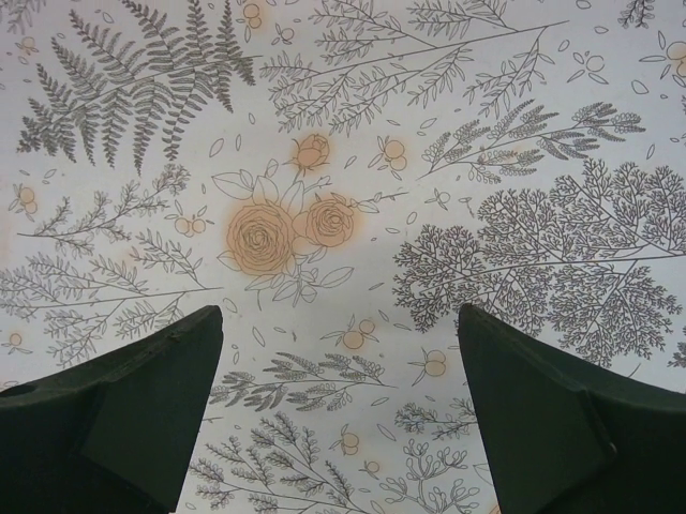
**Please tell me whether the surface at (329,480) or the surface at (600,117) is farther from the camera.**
surface at (329,480)

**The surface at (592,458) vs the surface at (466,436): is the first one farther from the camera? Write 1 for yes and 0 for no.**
0

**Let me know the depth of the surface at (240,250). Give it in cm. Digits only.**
24.2

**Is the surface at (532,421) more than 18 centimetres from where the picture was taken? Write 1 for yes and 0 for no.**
0

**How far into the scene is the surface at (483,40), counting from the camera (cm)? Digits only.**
21.2

